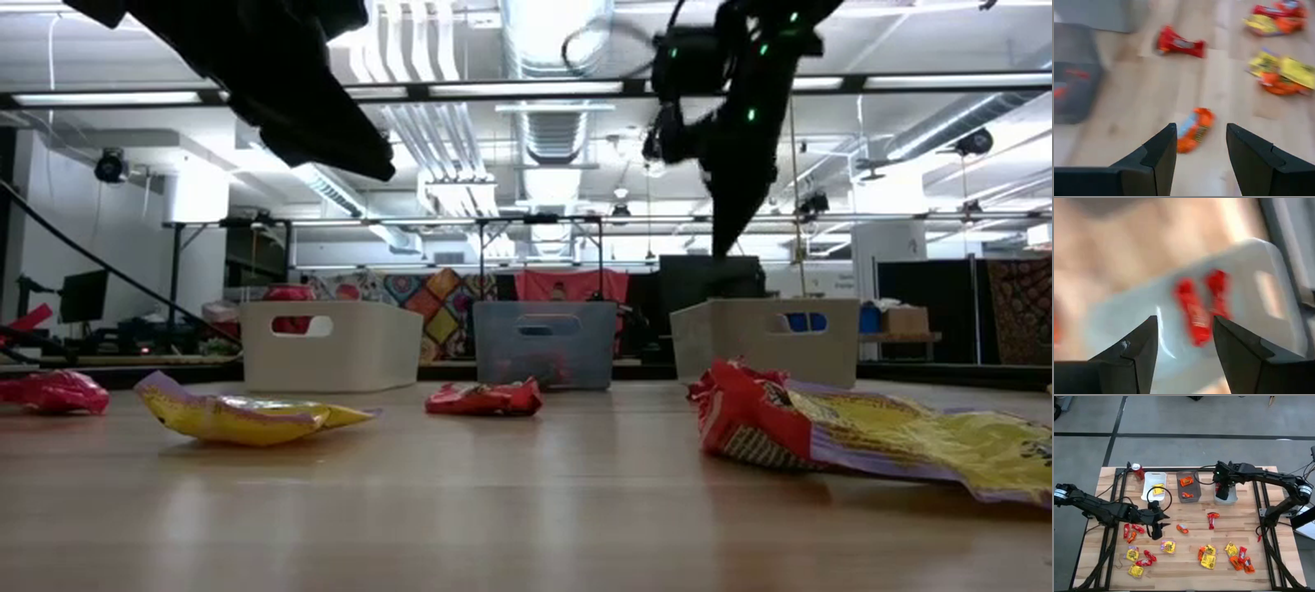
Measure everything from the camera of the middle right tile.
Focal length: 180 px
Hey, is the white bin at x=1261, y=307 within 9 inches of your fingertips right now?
Yes.
